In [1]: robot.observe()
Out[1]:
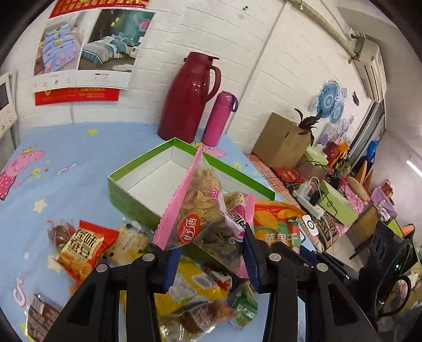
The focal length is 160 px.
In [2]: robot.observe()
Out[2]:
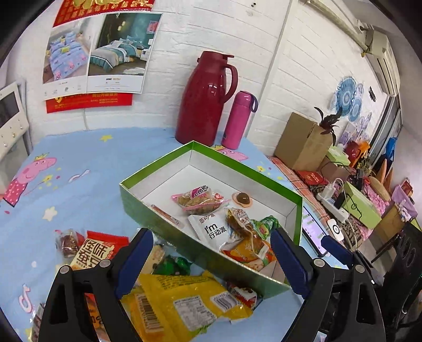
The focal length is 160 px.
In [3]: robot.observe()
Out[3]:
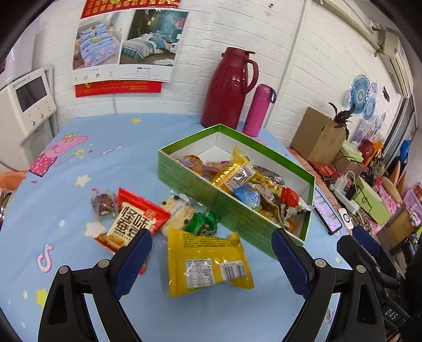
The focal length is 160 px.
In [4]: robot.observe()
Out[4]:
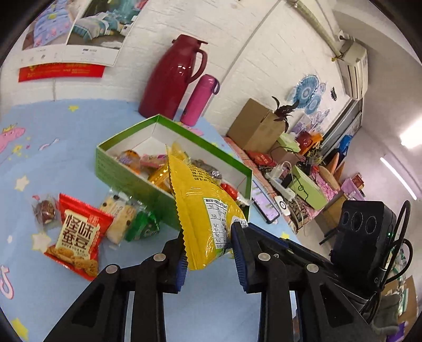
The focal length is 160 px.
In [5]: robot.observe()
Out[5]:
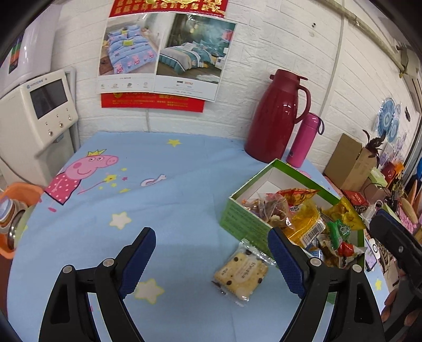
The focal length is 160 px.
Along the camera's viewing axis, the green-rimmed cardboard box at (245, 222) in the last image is 0.231 meters out.
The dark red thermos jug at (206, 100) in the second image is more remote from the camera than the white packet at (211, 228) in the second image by 0.169 meters.
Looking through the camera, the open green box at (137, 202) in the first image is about 0.217 meters away.
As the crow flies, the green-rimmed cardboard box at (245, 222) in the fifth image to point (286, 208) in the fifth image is 0.067 meters.
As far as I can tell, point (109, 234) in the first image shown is 0.188 meters from the camera.
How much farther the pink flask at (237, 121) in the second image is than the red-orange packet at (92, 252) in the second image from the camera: 0.324 meters.
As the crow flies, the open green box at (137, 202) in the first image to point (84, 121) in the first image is 0.475 meters.
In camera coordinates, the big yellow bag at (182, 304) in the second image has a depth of 0.118 meters.
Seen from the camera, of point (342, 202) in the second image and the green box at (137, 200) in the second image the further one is point (342, 202) in the second image.
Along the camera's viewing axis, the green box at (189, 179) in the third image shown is 0.254 meters out.
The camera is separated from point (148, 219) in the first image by 0.229 meters.
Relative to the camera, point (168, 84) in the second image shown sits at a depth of 0.444 meters.
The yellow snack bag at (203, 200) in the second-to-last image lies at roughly 0.107 meters from the camera.
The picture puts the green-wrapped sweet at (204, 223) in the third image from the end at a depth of 0.224 meters.
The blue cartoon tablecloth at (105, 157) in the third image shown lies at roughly 0.324 meters from the camera.
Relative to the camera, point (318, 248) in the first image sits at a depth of 0.471 meters.
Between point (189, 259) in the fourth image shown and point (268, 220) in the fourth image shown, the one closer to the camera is point (189, 259) in the fourth image shown.
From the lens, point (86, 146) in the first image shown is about 0.347 meters away.
